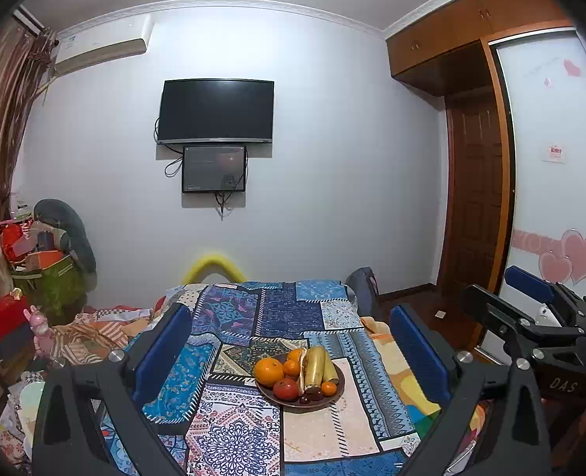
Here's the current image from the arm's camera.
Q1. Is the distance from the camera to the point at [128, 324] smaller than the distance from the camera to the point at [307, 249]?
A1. Yes.

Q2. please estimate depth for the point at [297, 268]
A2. 171.7cm.

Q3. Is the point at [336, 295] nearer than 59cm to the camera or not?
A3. No.

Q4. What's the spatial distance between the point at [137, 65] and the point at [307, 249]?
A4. 185.4cm.

